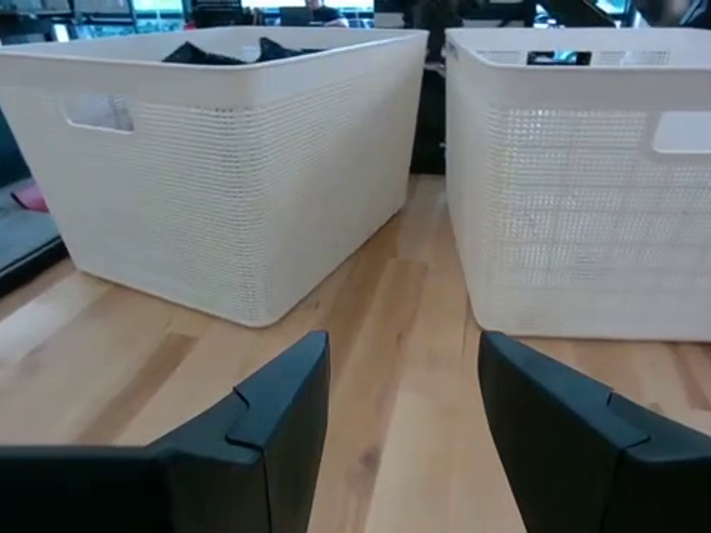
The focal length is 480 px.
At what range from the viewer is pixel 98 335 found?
41.7 cm

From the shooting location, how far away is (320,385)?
0.092m

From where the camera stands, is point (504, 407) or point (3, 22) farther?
point (3, 22)

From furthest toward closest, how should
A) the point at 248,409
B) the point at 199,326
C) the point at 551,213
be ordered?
the point at 199,326 → the point at 551,213 → the point at 248,409

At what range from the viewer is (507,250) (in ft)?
1.176

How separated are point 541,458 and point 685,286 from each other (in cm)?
36.9

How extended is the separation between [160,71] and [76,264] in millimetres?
278

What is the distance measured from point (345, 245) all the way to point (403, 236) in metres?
0.099

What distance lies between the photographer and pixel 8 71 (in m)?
0.375

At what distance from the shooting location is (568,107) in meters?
0.301

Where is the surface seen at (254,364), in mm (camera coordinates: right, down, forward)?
(-81, 78, 381)

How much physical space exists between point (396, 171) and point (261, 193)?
0.889 ft

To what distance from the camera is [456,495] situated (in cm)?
27.6

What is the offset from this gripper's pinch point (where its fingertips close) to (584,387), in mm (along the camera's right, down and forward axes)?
(27, -1, -33)

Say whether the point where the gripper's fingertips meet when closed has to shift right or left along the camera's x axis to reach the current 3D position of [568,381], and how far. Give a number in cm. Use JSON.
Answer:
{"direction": "right", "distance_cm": 2.4}

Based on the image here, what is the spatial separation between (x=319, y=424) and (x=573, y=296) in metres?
0.332

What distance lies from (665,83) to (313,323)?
31.1cm

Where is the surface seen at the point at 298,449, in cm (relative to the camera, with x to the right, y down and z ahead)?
(-0.9, 2.9, 7.6)

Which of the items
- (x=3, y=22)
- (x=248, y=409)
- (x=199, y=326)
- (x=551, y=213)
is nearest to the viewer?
(x=248, y=409)

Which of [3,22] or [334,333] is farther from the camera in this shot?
[3,22]

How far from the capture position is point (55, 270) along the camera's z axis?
20.51 inches

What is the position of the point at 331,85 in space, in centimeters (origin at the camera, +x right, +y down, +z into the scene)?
(-1.9, -14.1, 37.2)

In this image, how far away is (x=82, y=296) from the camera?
0.470 m

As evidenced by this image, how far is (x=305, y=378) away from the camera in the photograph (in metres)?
0.080

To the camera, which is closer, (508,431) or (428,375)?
(508,431)

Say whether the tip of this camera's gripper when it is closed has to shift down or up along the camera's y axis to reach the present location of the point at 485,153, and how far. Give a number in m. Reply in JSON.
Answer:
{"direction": "up", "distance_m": 0.099}

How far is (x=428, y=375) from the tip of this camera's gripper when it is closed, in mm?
268
